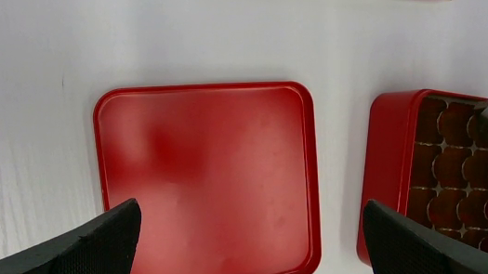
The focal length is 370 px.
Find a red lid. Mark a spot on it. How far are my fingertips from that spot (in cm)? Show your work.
Where the fingertips would meet: at (251, 210), depth ≈ 14.9 cm
Red lid: at (208, 191), depth ≈ 31.2 cm
Forward = object depth - fingertip depth = 31.2 - 14.9 = 16.3 cm
Right of the fingertips ≈ -4.0 cm
Down from the fingertips ≈ 0.4 cm
Straight-line distance = sqrt(forward^2 + right^2 + down^2) = sqrt(16.3^2 + (-4.0)^2 + 0.4^2) = 16.8 cm
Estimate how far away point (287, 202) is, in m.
0.342
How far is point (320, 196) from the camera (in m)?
0.357
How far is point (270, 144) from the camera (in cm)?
32.9
